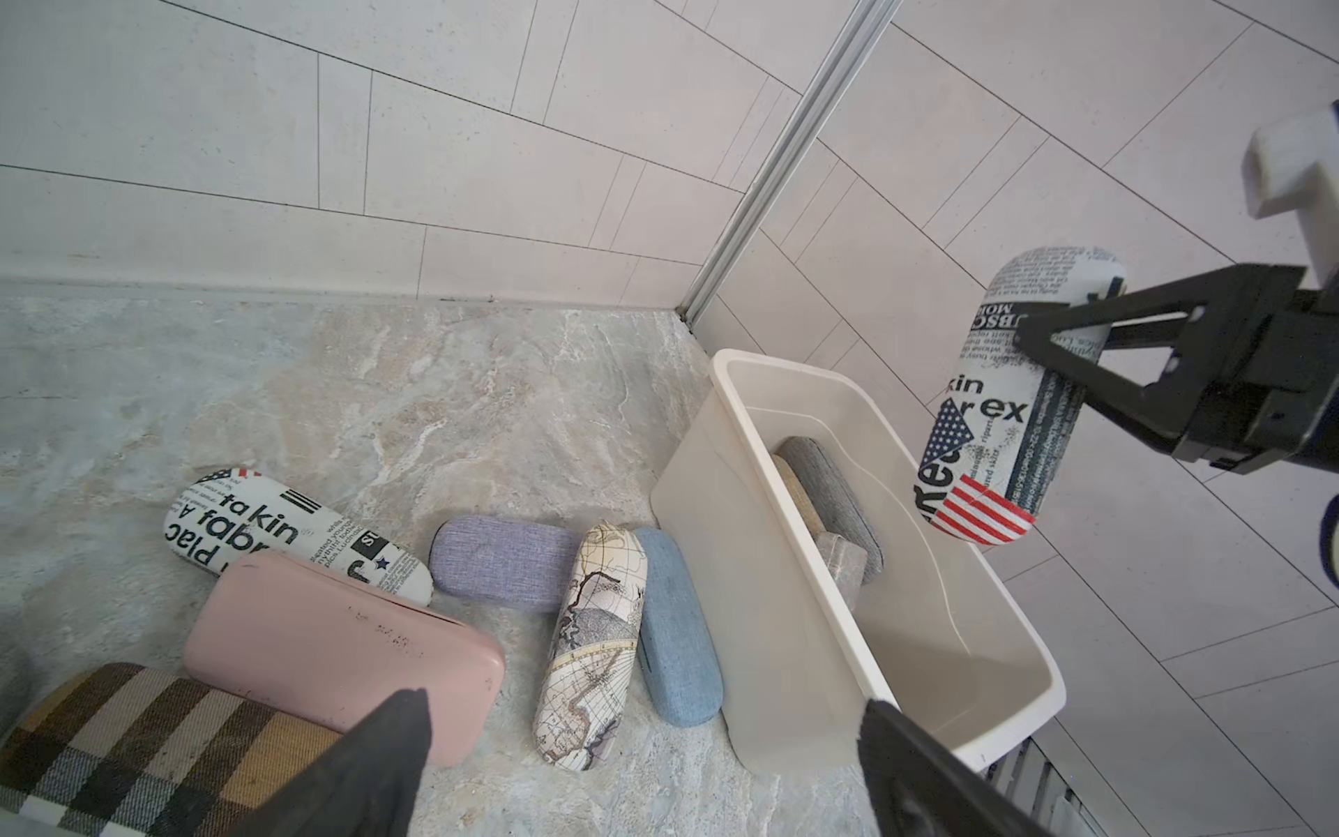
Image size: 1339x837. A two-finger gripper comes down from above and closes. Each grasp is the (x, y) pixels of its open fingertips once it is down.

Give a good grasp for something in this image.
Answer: [[538, 627], [639, 655]]

